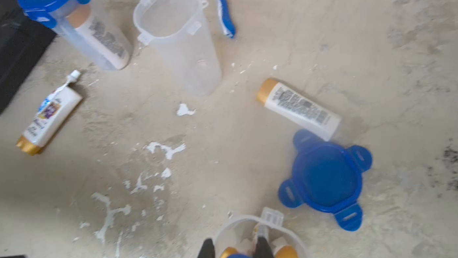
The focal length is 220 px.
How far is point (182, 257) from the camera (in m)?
0.290
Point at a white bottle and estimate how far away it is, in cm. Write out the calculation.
Location: (281, 98)
Edges: (260, 88), (336, 130)
Apparent size = √((336 − 260)² + (130 − 88)²) = 87 px
Actual size ≈ 11.6 cm
Depth = focal length × actual size / apparent size = 220 × 11.6 / 87 = 29.3 cm
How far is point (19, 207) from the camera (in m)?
0.354
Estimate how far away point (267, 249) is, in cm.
8.1
